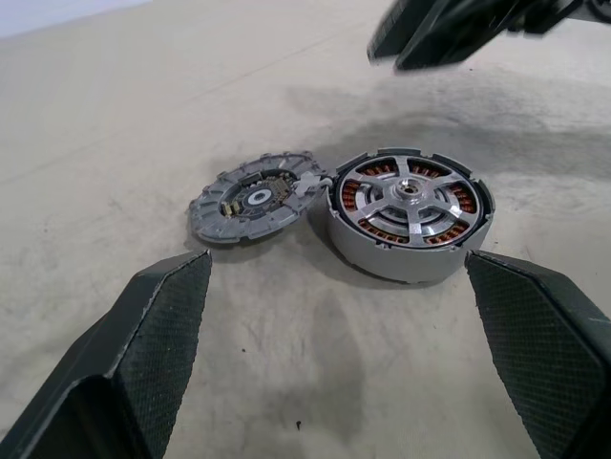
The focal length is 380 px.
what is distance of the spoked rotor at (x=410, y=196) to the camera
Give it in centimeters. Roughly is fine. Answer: 20
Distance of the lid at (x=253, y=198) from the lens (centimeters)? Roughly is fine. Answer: 23
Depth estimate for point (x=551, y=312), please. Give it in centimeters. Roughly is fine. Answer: 7
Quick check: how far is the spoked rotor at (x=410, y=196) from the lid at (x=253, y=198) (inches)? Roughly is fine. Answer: 4
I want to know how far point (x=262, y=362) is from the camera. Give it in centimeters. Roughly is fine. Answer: 17
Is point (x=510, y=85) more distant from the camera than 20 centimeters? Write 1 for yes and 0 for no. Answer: 1
